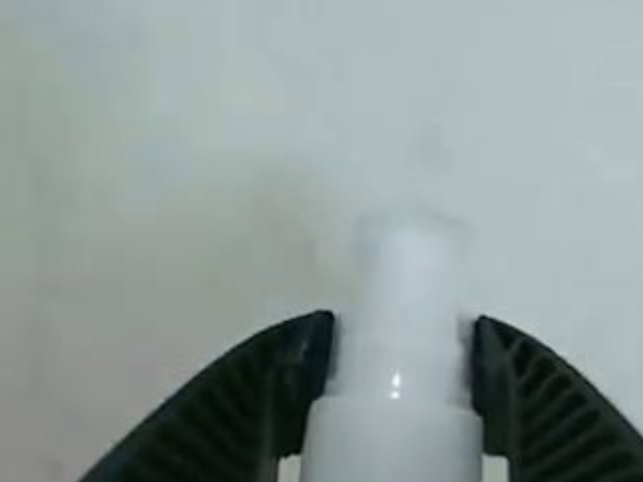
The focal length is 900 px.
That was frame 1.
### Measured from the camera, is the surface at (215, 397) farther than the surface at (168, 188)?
no

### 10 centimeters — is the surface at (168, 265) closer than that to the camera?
no

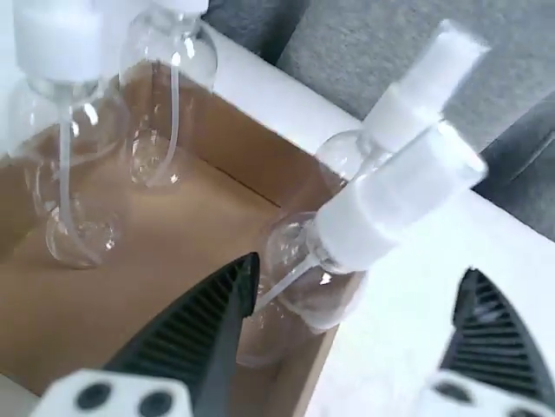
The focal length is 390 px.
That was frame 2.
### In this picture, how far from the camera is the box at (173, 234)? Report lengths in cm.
23.4 centimeters

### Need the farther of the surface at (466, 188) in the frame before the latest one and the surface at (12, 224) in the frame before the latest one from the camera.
the surface at (12, 224) in the frame before the latest one

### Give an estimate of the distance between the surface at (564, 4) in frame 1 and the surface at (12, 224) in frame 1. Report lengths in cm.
12.4 centimeters

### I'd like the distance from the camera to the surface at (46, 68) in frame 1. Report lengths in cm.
19.6 centimeters

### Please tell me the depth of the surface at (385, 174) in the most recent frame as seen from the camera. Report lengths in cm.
10.6 centimeters

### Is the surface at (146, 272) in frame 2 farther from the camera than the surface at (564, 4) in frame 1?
yes

